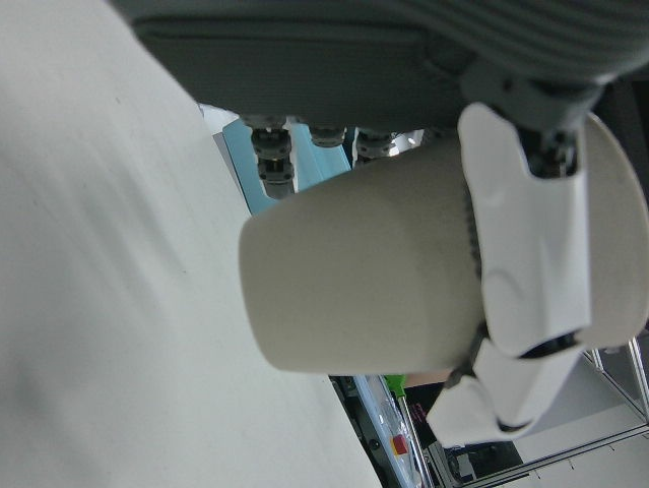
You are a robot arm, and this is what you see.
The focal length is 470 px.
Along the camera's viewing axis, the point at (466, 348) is 0.11 meters out.
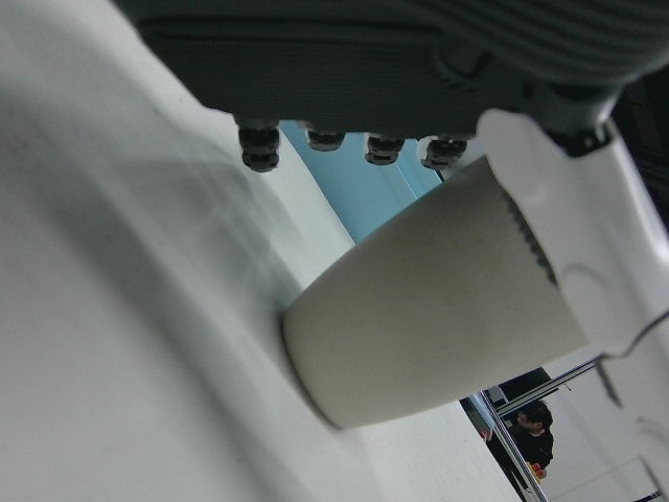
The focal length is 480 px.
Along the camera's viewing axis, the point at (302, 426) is 0.16 meters out.
